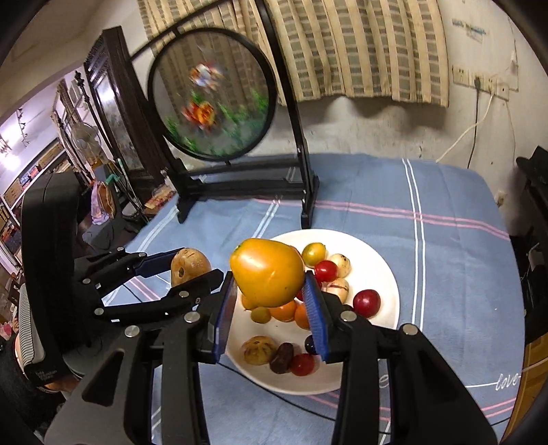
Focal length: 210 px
Prompt: What gripper opening do I need for the big yellow-orange fruit @ (267, 272)? In cm, please. Return JSON.
Response: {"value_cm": 3.7}

Prompt: Find the depth of the brown fruit @ (190, 265). In cm, please. Return JSON.
Response: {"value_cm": 16.4}

Prompt: When you look at this photo, can you tell me which of the two, the big yellow-orange fruit @ (267, 272) or the plate @ (384, 274), is positioned farther away from the camera that took it? Return JSON.
Response: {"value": "plate"}

